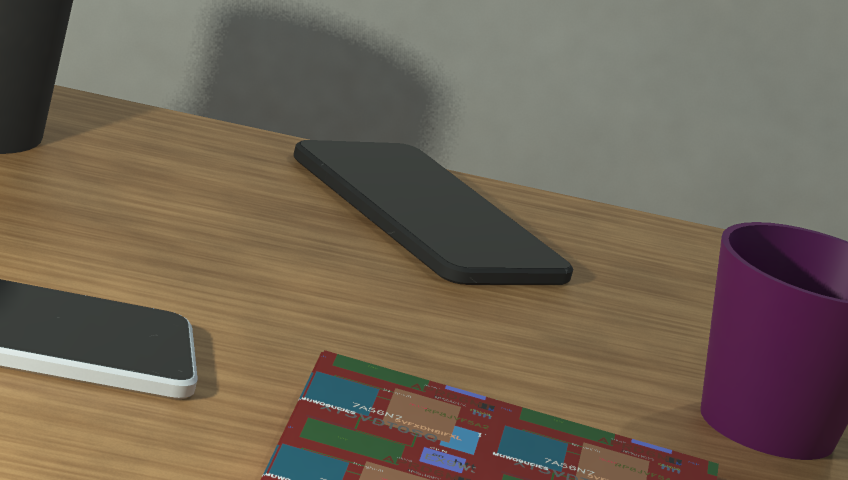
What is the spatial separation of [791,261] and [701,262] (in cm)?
16.6

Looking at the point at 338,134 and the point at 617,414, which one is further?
the point at 338,134

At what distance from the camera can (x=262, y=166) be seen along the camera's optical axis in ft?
4.811

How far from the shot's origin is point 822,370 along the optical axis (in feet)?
4.170

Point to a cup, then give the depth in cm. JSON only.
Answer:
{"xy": [779, 341], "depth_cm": 126.7}

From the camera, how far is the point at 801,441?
1289mm

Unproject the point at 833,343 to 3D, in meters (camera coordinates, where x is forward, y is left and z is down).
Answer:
(1.265, -0.165, 0.042)

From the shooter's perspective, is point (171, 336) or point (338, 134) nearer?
point (171, 336)

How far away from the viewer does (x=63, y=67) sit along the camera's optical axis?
180.8 cm

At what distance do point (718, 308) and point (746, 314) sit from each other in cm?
2.1

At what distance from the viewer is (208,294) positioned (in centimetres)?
130.0

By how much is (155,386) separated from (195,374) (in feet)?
0.064

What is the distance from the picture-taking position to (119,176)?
55.32 inches

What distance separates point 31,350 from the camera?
1180 millimetres

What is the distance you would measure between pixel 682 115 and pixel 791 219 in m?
0.095

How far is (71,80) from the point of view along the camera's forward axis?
181.1 cm

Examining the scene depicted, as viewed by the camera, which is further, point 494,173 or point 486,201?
point 494,173

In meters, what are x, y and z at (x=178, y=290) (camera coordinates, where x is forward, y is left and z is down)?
(1.296, 0.101, 0.021)
